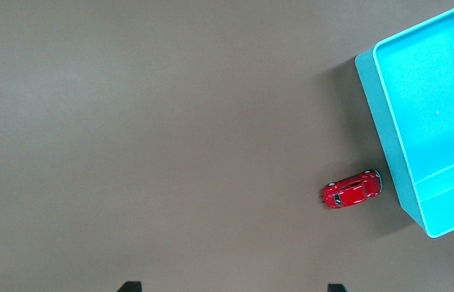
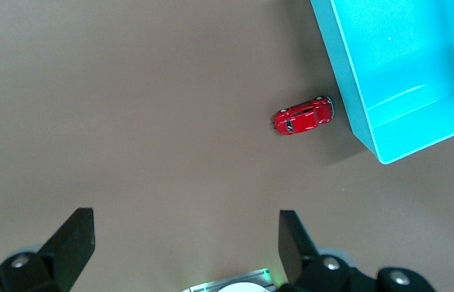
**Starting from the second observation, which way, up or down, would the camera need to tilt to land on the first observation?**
up

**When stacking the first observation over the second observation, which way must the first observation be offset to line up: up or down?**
up

